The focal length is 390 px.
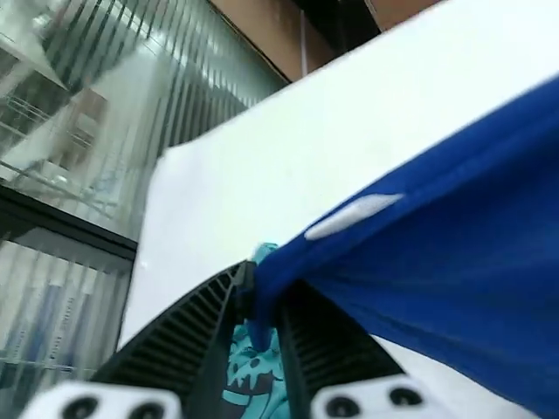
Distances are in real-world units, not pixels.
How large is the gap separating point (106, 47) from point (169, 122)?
0.640ft

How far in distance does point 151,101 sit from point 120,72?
8.4cm

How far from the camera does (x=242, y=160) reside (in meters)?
0.572

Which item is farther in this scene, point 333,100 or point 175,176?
point 175,176

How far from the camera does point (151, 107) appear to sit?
881 millimetres

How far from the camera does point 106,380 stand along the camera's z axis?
0.255 feet

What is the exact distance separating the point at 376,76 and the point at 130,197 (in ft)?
1.620

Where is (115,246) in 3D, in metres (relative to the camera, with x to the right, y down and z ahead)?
(-0.253, 0.056, 0.613)

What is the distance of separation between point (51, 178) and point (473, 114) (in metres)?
0.628

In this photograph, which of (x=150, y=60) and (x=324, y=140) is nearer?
(x=324, y=140)

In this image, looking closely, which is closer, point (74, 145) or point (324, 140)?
point (324, 140)

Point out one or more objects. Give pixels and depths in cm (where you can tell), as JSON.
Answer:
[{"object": "white label", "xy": [354, 216]}, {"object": "teal shirt", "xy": [254, 384], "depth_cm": 37.2}]

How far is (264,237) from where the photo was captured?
1.578 ft

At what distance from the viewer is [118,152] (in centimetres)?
77.3

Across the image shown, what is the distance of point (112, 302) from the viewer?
24.84 inches

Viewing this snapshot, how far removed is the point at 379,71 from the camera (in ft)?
1.606

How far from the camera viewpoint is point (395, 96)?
457 mm

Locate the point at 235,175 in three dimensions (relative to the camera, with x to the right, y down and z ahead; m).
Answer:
(-0.063, -0.050, 0.567)
